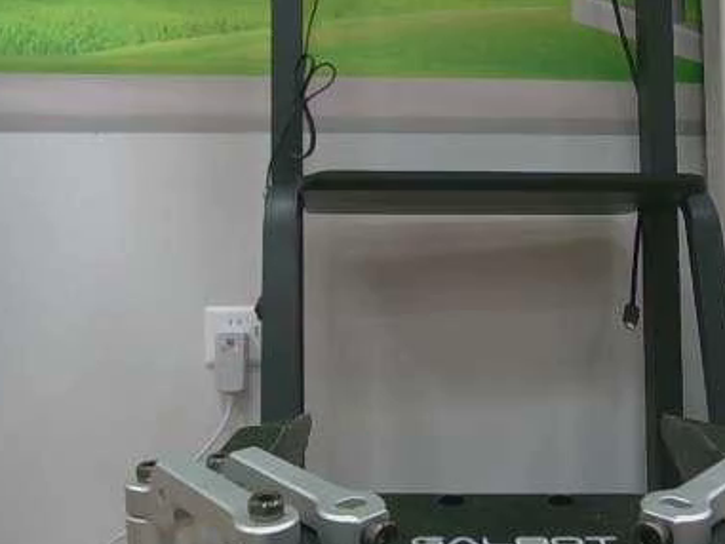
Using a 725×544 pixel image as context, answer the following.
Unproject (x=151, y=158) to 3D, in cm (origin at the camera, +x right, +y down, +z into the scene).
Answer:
(-30.3, -16.5, 111.8)

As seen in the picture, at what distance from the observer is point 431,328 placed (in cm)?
111.8

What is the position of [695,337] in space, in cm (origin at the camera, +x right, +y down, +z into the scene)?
(47.6, 9.5, 101.9)

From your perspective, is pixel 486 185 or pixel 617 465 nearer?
pixel 486 185

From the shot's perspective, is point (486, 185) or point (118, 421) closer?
point (486, 185)

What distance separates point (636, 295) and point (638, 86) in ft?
1.017

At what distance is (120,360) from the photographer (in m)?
1.115

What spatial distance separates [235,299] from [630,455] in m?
0.647

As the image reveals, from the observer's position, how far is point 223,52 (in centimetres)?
112.0

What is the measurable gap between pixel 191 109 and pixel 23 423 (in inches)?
19.94

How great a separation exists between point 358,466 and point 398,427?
0.083m

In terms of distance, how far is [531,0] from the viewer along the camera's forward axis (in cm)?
112.2

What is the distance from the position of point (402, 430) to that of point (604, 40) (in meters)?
0.679

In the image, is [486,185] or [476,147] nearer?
[486,185]

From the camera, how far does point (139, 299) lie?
1116mm

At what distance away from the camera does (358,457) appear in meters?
1.116

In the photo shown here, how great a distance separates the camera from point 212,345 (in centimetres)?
110.7

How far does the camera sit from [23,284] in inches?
43.94

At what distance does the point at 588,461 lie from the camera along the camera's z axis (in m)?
1.118

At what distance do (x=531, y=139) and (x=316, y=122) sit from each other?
0.327 m

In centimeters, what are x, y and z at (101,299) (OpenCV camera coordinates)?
(-37.0, 3.9, 111.6)
